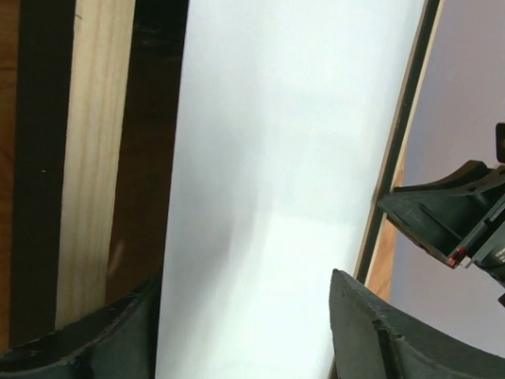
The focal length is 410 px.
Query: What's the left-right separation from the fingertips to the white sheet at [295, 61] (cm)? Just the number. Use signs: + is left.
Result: -2.2
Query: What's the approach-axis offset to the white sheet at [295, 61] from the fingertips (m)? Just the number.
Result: 0.122
